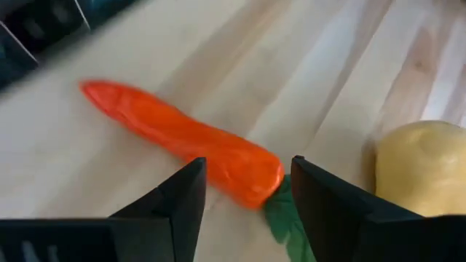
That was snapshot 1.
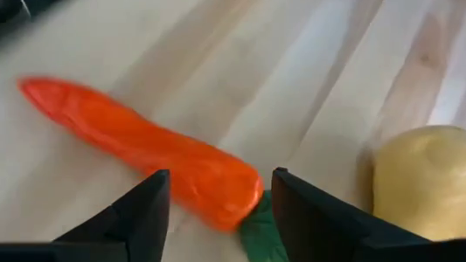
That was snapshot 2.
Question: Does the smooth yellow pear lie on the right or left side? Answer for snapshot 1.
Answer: right

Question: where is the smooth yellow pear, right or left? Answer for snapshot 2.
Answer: right

